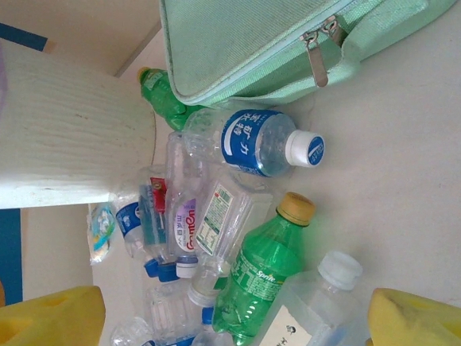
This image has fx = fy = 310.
> Would the yellow cap located at [294, 208] be narrow enough to fit between fingers spread 1.2 cm apart?
No
> Tell me the move, in the camera's own directions (left/right, up/down, forward/back), that brings the mint green case located at [239, 53] to where the yellow cap located at [294, 208] is.
4.7 cm to the right / 12.6 cm down / 1.3 cm forward
> what's the camera-frame offset from the mint green case located at [239, 53] to the green plastic bottle located at [271, 254] (left/right, up/down, forward/back)?
2.8 cm to the right / 16.6 cm down / 1.9 cm forward
